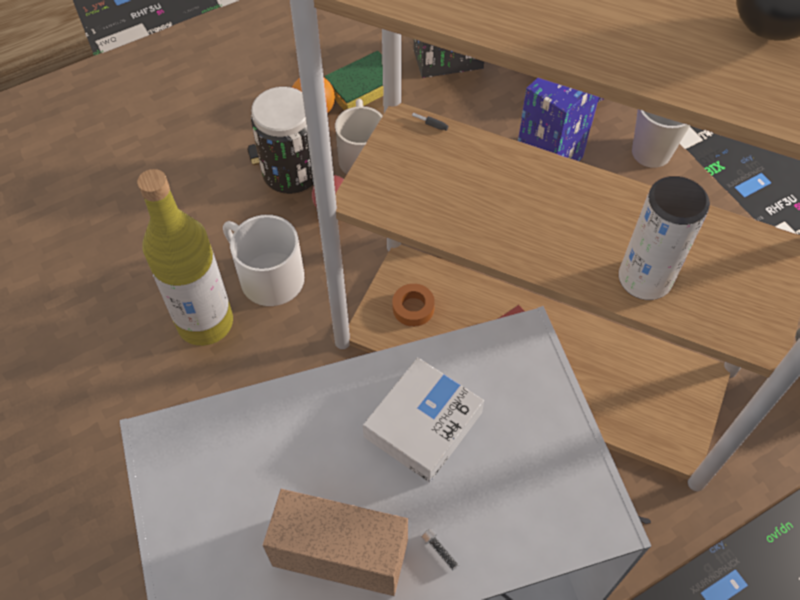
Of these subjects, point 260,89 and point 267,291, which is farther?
point 260,89

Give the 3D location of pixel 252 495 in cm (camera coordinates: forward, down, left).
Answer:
(79.3, 17.1, 12.9)

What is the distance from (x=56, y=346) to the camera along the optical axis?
1.198 metres

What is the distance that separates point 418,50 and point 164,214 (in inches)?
23.95

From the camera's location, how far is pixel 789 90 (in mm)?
650

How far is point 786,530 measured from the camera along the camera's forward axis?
1877 millimetres

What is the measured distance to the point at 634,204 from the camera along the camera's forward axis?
3.113ft

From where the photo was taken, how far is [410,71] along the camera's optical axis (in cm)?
145.6

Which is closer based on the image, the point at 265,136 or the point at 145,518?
the point at 145,518

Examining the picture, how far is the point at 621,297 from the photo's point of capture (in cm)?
89.0

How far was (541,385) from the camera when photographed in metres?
0.847

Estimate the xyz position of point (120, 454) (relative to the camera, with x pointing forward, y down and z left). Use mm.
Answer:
(1120, 191, 346)

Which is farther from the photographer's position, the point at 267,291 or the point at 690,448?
the point at 267,291

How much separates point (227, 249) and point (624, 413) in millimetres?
584

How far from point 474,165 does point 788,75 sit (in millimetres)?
378

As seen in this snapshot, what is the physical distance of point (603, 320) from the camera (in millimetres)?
1201

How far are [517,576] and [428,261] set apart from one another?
57.3 centimetres
